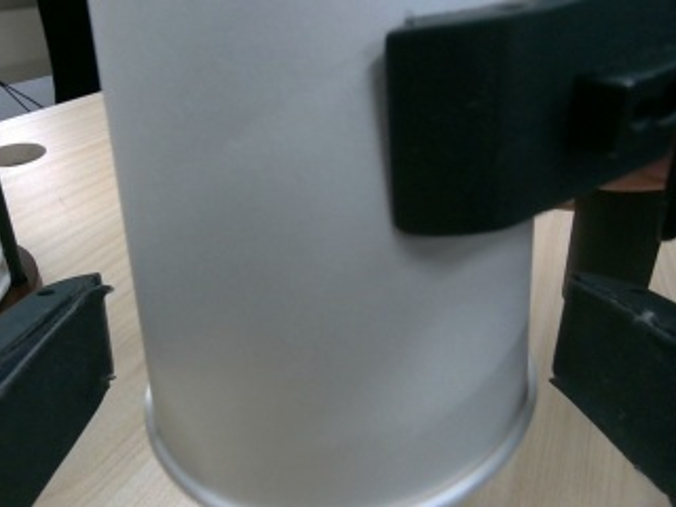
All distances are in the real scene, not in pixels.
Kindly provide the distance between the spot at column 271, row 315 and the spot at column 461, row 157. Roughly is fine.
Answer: The distance is about 3 centimetres.
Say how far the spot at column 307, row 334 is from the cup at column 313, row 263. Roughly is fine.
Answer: Looks like 1 centimetre.
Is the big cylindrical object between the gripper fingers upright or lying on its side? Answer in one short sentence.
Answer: It is upright.
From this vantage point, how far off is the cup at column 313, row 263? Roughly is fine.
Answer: 6 centimetres or so.
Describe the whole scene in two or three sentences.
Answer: A silver-grey cylindrical container with a black handle-like part stands on a light wood-grain table, filling most of the view. Dark gripper fingers reach in from the left and right edges. Behind it are parts of other dark objects and a round disc or hole cover in the tabletop.
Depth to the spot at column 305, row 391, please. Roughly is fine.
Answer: Looks like 6 centimetres.
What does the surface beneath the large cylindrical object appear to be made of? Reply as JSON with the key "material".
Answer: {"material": "wood or wood-effect laminate"}
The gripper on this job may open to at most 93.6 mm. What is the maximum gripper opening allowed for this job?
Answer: 93.6 mm
